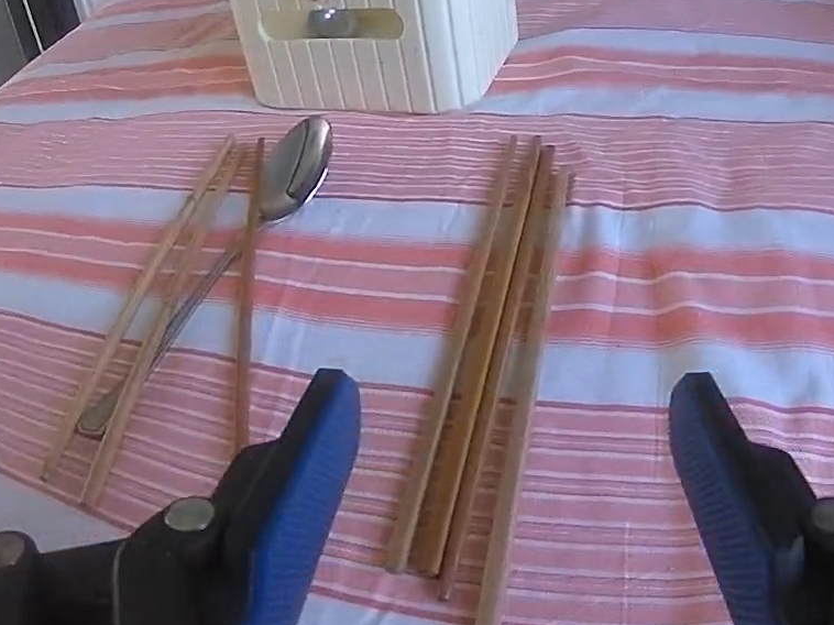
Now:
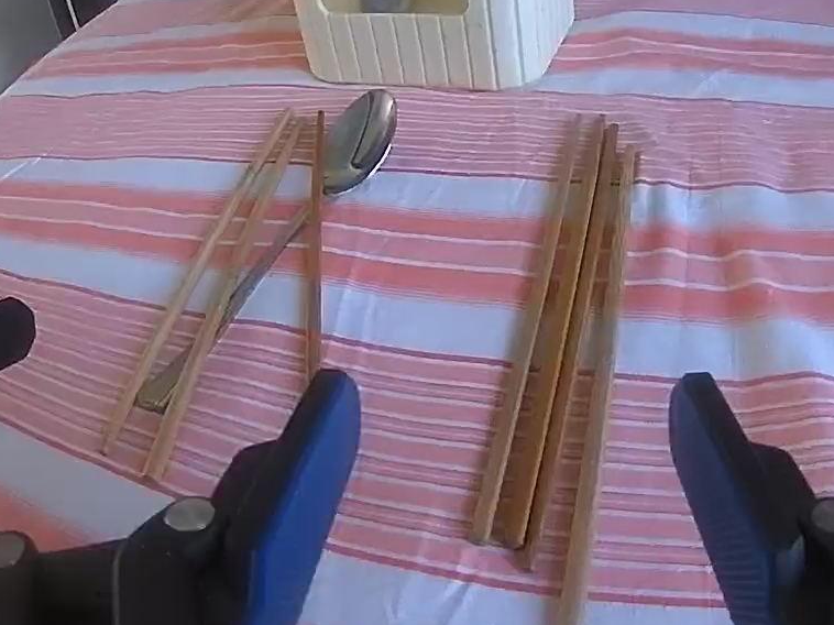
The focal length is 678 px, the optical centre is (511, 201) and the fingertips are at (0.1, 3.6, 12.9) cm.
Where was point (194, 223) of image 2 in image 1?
[135, 252]
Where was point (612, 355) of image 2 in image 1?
[535, 383]
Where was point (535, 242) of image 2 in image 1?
[463, 268]
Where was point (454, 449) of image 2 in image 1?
[372, 477]
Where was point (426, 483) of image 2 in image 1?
[344, 511]
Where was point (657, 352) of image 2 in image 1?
[581, 379]
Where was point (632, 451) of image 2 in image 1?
[551, 480]
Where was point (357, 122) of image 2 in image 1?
[293, 149]
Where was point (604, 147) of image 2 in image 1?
[538, 170]
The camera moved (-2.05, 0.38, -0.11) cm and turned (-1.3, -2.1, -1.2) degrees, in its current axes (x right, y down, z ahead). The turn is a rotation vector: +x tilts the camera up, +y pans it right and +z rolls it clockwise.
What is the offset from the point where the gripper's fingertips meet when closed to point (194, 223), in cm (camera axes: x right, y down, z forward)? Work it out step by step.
Match in image 1: (135, 252)
Lens distortion: too large to triangulate
Depth by eye ≈ 31.6 cm
Right of the camera ≈ -16.1 cm
Down from the camera ≈ 1.1 cm
From the fingertips = (right, down, depth) − fingertips = (-16.1, 1.1, 31.6) − (0.1, 3.6, 12.9) = (-16.2, -2.5, 18.7) cm
Would closing now pinch that exact spot? no
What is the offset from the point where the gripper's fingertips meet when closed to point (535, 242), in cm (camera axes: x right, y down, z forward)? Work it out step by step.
Match in image 1: (463, 268)
Lens distortion: small
Corrected for the turn = (463, 268) rotated by (1.3, 2.1, 1.2) degrees = (487, 252)
Disparity in x = 487 − 535 = -48 px
Pixels from centre = 487 − 511 = -24 px
Depth = (focal length × move right − pixels from centre × move ahead) ÷ disparity = (678 × (-2.05) − (-24) × (-0.11)) ÷ (-48) = (-1389.9 − 2.64) ÷ (-48) = -1392.54 ÷ (-48) = 29.0 cm
Right of the camera = (x − centre x) × depth ÷ focal length = (535 − 511) × 29.0 ÷ 678 = 1.0 cm
Down from the camera = (y − centre y) × depth ÷ focal length = (242 − 201) × 29.0 ÷ 678 = 1.8 cm
From the fingertips = (right, down, depth) − fingertips = (1.0, 1.8, 29.0) − (0.1, 3.6, 12.9) = (0.9, -1.8, 16.1) cm
Would closing now pinch that exact spot? no
